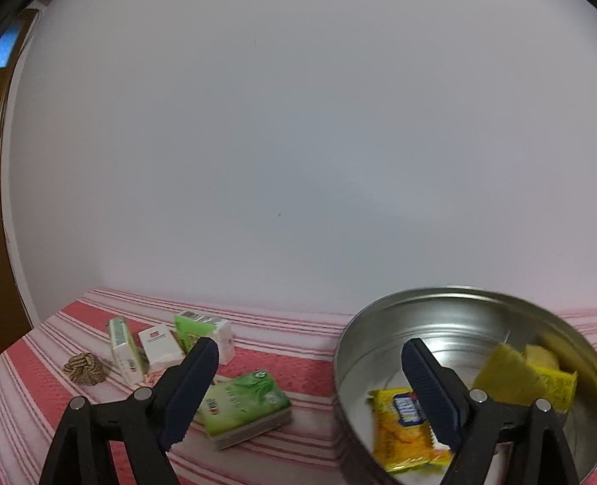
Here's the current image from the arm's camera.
- Point to a red-and-white striped cloth.
- column 306, row 367
- Can you tell if the surface at column 394, row 169 is more than 7 inches away from the camera? Write 1 for yes and 0 for no.
- 1
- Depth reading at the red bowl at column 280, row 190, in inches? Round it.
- This image doesn't seem to have a red bowl in it.
- What's the depth to the surface at column 478, row 305, in inches? Round it.
- 9 inches, roughly.
